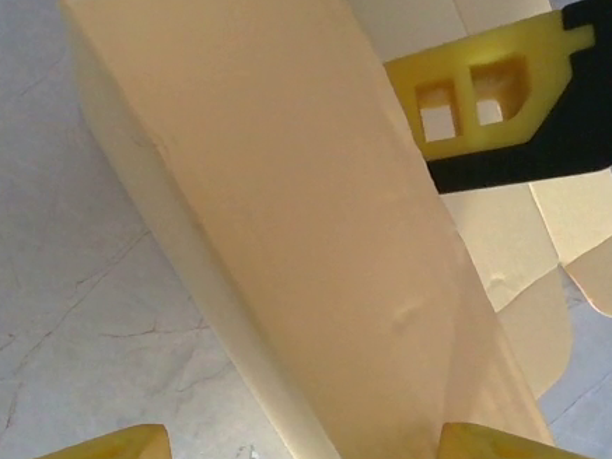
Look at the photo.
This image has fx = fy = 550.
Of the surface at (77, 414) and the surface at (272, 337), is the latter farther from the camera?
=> no
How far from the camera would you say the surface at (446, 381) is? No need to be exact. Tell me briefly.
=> Depth: 0.09 m.
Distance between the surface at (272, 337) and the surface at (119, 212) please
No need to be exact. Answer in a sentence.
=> It's about 0.10 m.
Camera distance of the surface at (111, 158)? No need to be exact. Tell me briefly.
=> Somewhere near 0.16 m.
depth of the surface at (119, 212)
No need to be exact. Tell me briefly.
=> Close to 0.17 m.
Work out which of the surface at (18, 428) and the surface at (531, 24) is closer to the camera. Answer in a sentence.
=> That's the surface at (531, 24).
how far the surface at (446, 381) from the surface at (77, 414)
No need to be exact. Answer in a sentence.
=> It's about 0.12 m.
